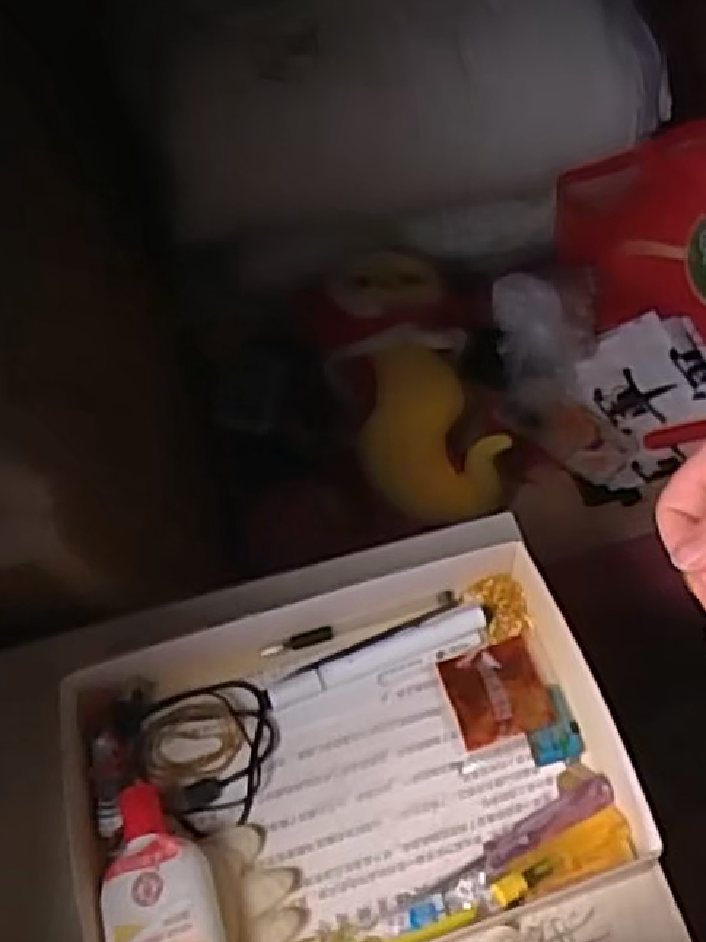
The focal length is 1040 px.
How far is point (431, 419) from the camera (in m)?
1.003
